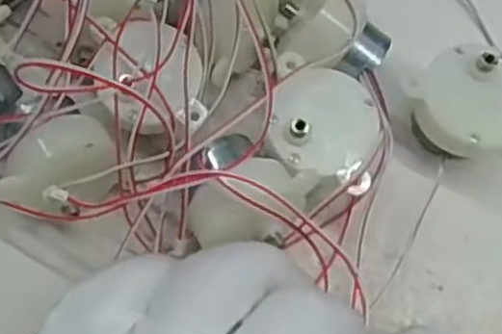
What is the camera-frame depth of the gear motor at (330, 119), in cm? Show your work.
Edges: (323, 67), (323, 185)
Actual size across the view ≈ 3.5 cm
Size in the image = 185 − 67 = 118 px
Focal length ≈ 770 px
Depth = focal length × actual size ÷ size in the image = 770 × 3.5 ÷ 118 = 22.8 cm
